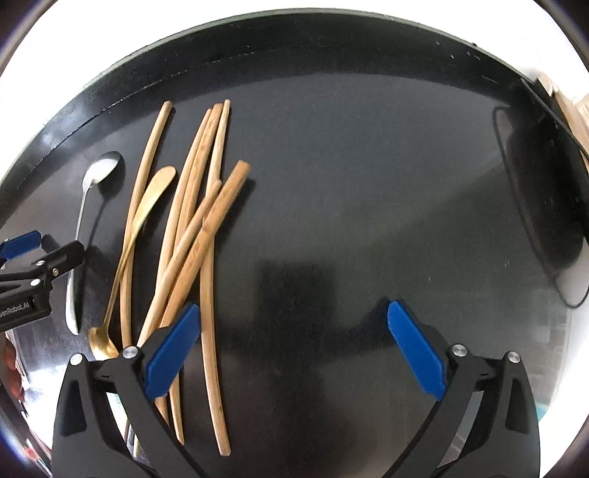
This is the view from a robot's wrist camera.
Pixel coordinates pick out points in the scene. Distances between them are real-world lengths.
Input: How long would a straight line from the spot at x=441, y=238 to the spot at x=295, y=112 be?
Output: 14.0 cm.
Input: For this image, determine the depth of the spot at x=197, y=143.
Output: 13.7 cm.
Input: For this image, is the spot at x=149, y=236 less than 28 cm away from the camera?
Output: Yes.
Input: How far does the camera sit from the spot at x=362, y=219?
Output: 13.6 cm.
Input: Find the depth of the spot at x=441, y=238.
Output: 13.4 cm.
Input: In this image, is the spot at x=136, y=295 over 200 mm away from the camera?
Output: No.
